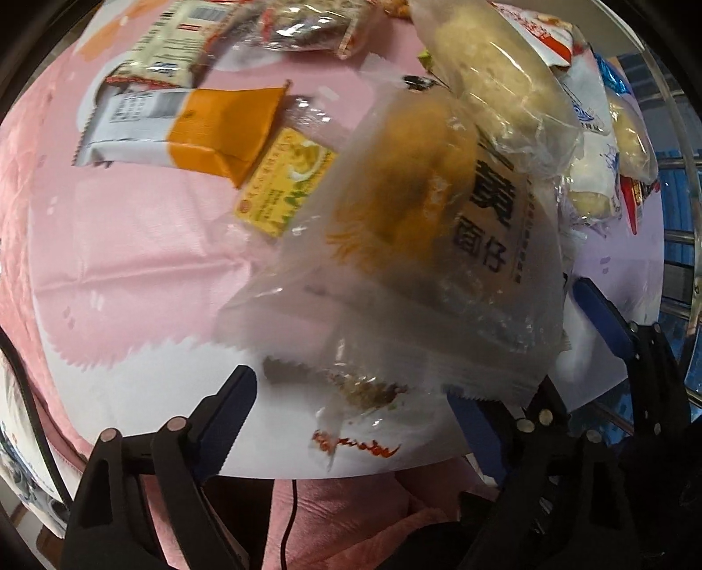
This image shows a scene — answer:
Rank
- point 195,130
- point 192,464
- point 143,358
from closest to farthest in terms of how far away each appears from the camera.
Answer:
point 192,464, point 195,130, point 143,358

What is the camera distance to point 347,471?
13.3 cm

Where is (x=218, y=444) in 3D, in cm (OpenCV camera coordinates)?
(-4.3, 4.9, 7.2)

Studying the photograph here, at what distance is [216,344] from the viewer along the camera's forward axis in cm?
11.2

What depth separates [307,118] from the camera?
95 millimetres

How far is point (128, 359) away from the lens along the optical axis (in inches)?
4.30

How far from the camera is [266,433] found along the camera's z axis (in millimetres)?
123

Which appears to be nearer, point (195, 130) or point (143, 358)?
point (195, 130)

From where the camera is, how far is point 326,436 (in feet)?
0.414

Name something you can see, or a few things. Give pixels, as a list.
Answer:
- torn clear wrapper (351, 417)
- big frosted bun bag (421, 228)
- orange pack (220, 132)

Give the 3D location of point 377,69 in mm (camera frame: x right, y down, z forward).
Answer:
(13, -106, 92)

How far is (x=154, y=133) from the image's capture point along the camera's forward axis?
8.6cm

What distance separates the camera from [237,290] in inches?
4.24

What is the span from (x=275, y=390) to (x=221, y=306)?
0.046m

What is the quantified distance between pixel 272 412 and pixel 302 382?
24 mm

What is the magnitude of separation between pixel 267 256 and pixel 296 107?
6.7 cm

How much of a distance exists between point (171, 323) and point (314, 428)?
87mm

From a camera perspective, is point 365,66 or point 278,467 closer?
point 365,66
